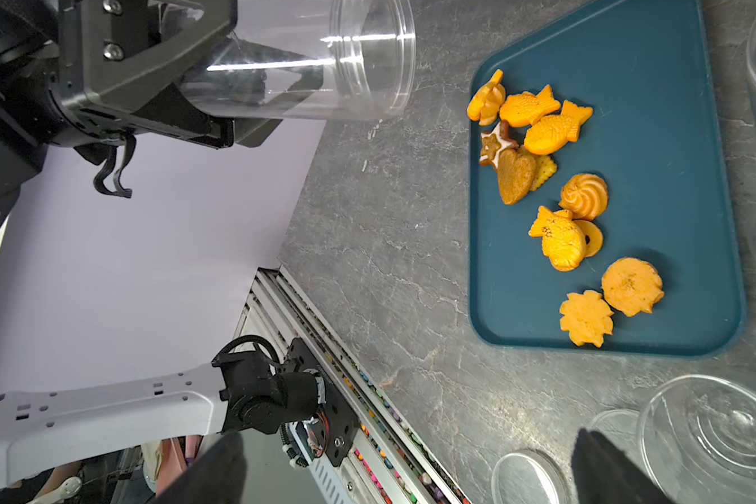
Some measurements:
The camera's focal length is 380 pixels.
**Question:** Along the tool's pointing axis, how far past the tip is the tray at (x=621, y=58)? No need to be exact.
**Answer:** roughly 32 cm

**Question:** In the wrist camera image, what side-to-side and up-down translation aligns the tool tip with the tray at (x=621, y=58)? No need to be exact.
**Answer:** 19 cm right, then 7 cm up

